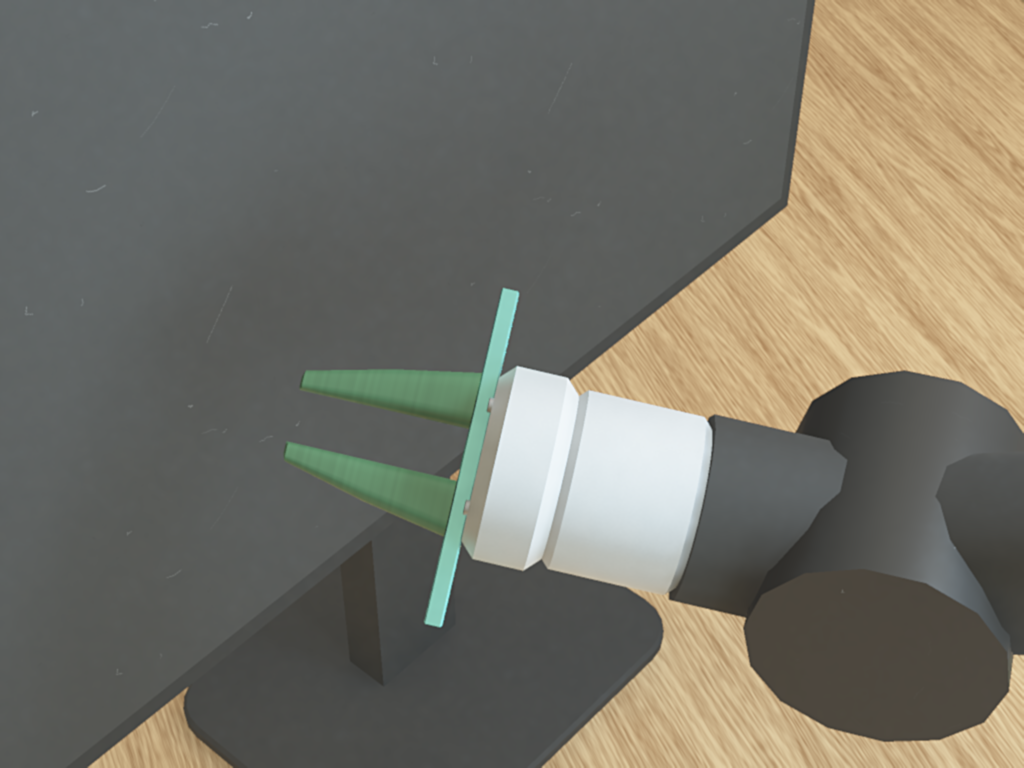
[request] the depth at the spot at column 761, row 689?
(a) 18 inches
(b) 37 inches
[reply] b
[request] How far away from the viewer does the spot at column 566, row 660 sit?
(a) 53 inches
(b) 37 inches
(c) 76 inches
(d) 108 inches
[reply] b
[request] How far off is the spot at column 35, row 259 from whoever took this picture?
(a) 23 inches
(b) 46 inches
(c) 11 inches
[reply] a
